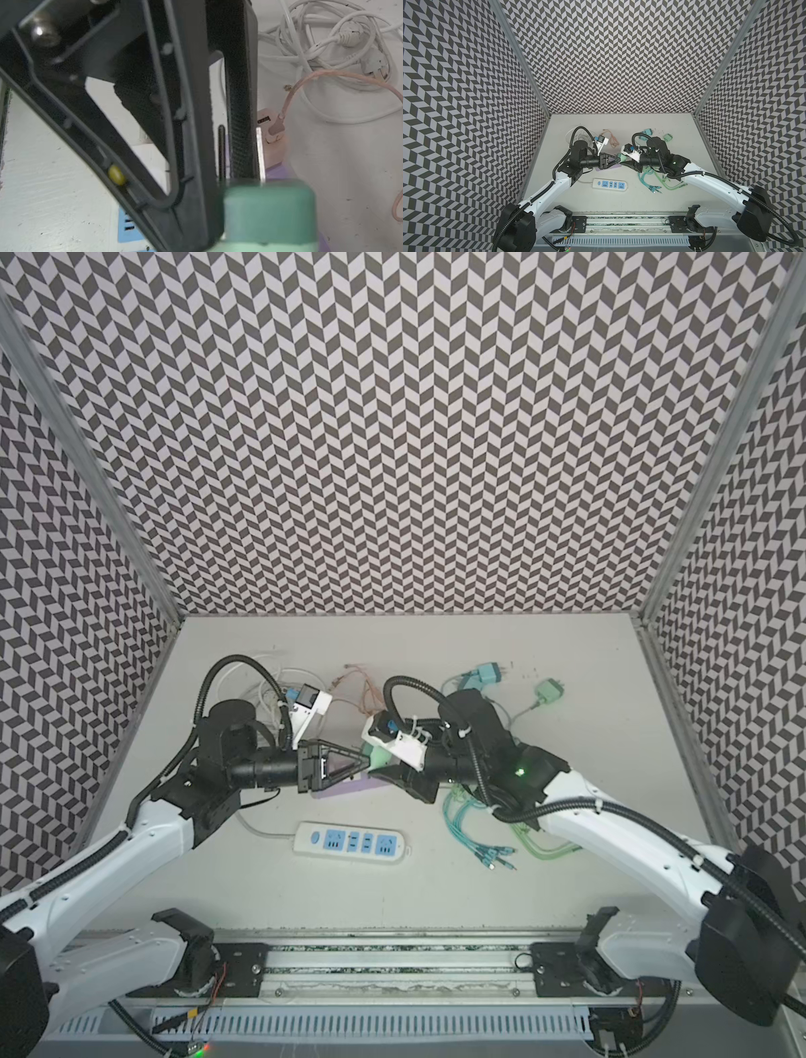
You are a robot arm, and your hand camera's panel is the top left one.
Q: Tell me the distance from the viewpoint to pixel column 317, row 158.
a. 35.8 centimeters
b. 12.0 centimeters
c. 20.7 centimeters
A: a
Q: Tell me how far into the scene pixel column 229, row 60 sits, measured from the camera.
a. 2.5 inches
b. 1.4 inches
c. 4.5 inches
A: c
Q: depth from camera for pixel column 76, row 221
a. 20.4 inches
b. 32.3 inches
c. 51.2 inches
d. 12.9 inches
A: d
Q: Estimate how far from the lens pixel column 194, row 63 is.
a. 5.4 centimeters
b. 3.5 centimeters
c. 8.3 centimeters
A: c
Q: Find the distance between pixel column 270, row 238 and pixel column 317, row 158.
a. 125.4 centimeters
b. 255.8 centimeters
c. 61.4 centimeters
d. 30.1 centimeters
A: d
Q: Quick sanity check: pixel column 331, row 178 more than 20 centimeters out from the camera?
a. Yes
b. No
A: a
